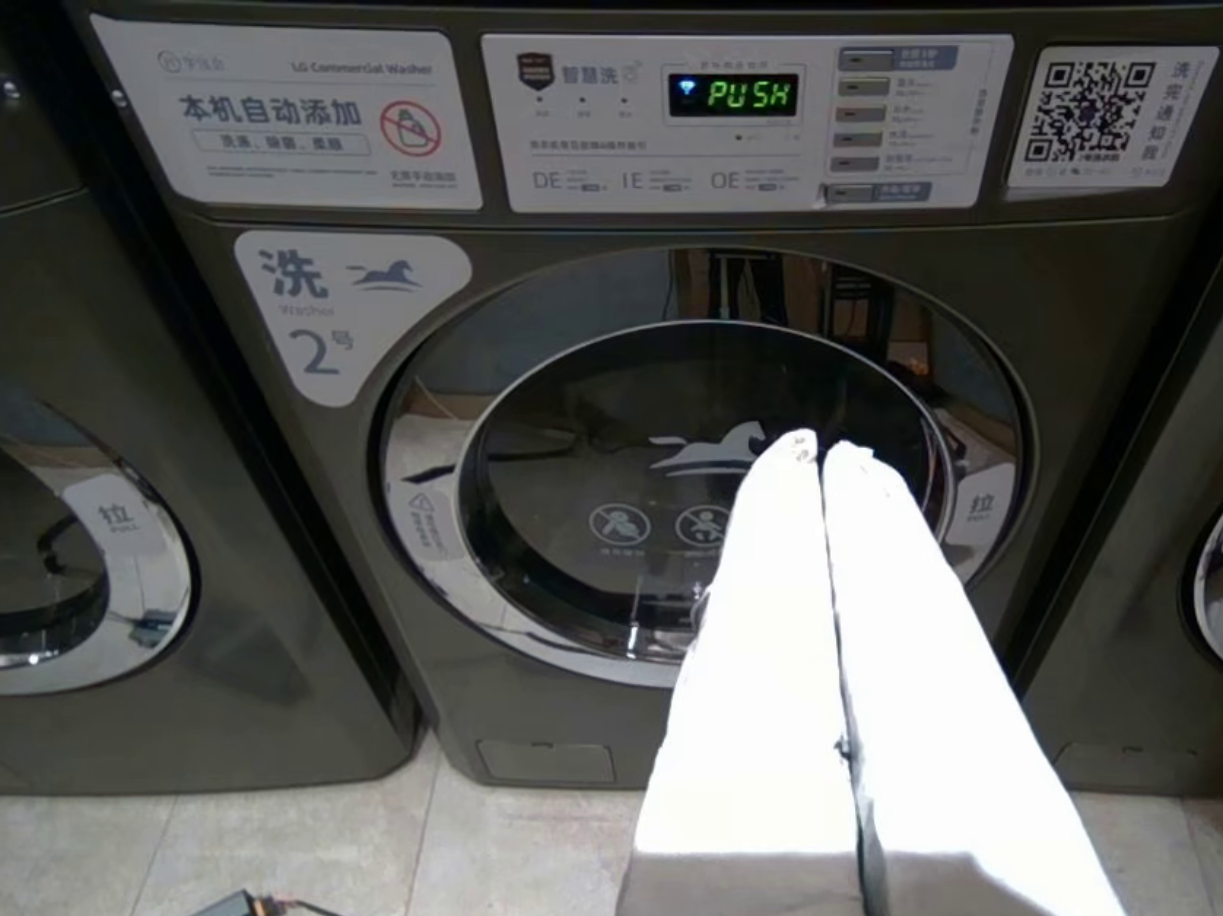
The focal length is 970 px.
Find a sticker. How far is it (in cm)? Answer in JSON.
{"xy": [294, 114], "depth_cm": 52.3}
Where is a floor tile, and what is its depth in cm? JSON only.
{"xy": [527, 848], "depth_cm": 121.7}
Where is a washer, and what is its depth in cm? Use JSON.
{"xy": [66, 595], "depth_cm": 90.0}
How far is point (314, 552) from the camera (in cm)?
93.1
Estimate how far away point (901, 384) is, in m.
0.718
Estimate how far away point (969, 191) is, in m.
0.579
